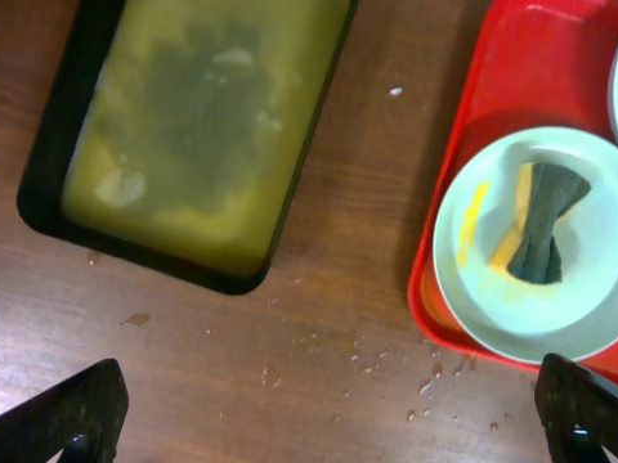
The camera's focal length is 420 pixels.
Input: Which object, point 542,247 or point 140,327, has more distance to the camera?
Output: Point 140,327.
Input: In three-dimensional space, how far apart are point 542,247 and point 140,327?
Output: 32.1 centimetres.
Input: What's the depth of point 25,349 in this frame?
Output: 35.0 centimetres.
Input: Determine the distance from point 451,124 to point 95,217.
Output: 29.7 centimetres.
Input: What is the distance between point 205,327 and point 110,337, measured point to point?
Output: 7.8 centimetres.
Input: Say the depth of point 451,124.
Output: 33.8 centimetres.
Input: Can you tell how far point 110,337 is from the camera?
Output: 34.8 centimetres.
